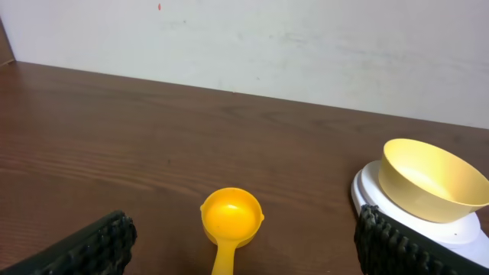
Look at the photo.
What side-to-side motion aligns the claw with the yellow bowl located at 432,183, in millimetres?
The off-center distance of the yellow bowl located at 432,183 from the gripper centerline is 256 mm to the right.
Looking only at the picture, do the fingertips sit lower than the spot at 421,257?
No.
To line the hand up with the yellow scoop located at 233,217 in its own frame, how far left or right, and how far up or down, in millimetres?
The in-plane displacement from the gripper axis to the yellow scoop located at 233,217 amounts to 14 mm to the left and 133 mm down.
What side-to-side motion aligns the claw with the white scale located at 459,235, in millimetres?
The off-center distance of the white scale located at 459,235 from the gripper centerline is 242 mm to the right.
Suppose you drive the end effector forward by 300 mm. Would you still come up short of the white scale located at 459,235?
no
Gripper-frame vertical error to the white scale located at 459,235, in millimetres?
The TCP, moving up or down in the tool frame to center on the white scale located at 459,235, needs to go 149 mm down.
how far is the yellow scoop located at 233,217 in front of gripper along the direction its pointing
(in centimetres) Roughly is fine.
The remaining forward travel before the fingers are even with the yellow scoop located at 233,217 is 14 cm.
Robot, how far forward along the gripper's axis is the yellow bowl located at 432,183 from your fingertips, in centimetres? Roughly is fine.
In the gripper's forward direction, the gap from the tips to the yellow bowl located at 432,183 measures 21 cm.
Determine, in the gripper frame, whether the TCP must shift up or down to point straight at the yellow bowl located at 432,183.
In the end effector's frame, pointing straight at the yellow bowl located at 432,183 requires the gripper to move down.
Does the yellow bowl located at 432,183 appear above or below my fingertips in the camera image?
In the camera image, the yellow bowl located at 432,183 is above the fingertips.
